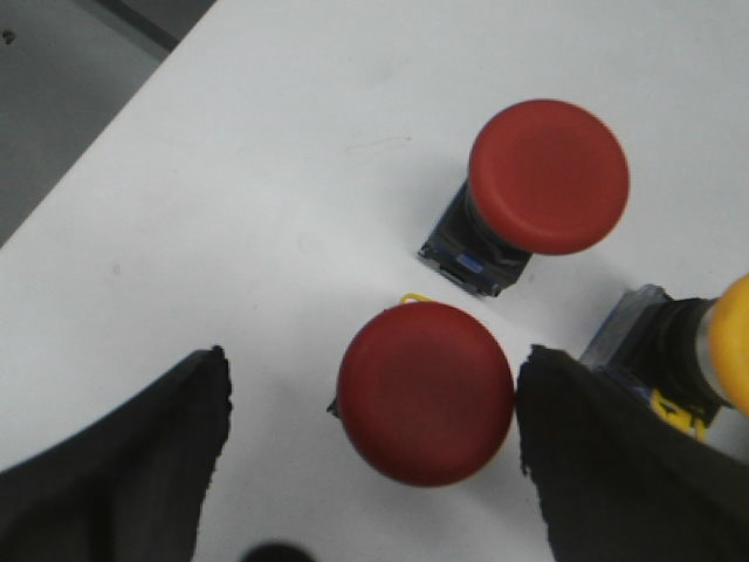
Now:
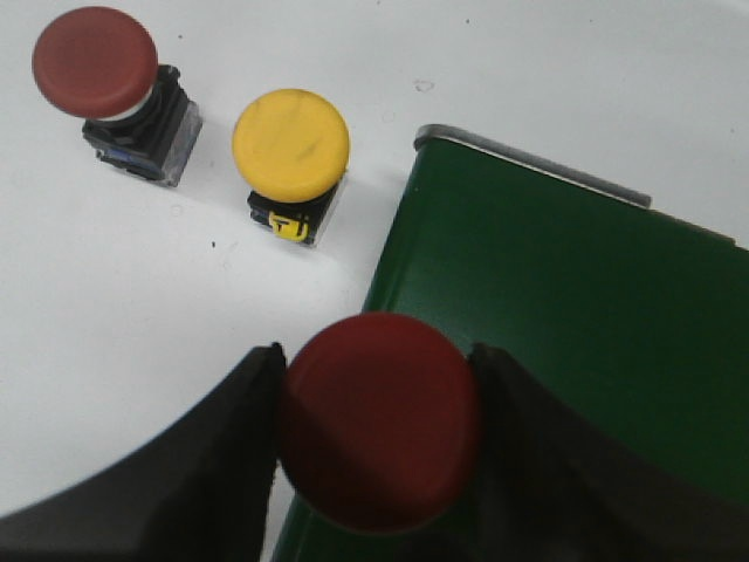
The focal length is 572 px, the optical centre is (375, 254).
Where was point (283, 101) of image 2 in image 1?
out of view
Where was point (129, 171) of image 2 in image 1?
[446, 271]
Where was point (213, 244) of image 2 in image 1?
hidden
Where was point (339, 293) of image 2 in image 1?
hidden
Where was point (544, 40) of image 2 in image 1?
out of view
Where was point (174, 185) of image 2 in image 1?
[491, 296]
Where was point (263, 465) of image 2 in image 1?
on the gripper
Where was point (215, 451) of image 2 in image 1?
on the gripper
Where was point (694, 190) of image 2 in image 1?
out of view
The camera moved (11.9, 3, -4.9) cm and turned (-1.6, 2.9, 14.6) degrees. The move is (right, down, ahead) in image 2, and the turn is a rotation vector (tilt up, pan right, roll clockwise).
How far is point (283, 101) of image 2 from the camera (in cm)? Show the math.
Same point in image 1: out of view, so can't triangulate
Depth by eye: about 18.8 cm
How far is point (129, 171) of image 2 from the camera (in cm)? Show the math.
Same point in image 1: (446, 271)
Lens distortion: small
With the camera's turn undone = (446, 271) rotated by (1.6, -2.9, -14.6) degrees = (417, 240)
Disparity in x = 417 - 129 = 288 px
Pixels from centre = 417 - 375 = 42 px
Depth = (focal length * move right - pixels from centre * move ahead) / disparity = (572 * 11.9 - 42 * (-4.9)) / 288 = (6806.8 - (-205.8)) / 288 = 7012.6 / 288 = 24.3 cm
